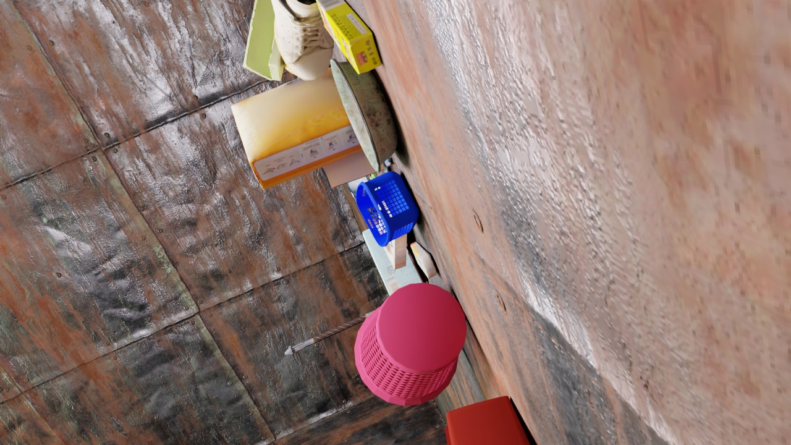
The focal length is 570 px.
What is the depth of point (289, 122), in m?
0.832
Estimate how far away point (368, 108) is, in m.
0.719
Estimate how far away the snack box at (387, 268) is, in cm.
116.0
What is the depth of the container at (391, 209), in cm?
84.1
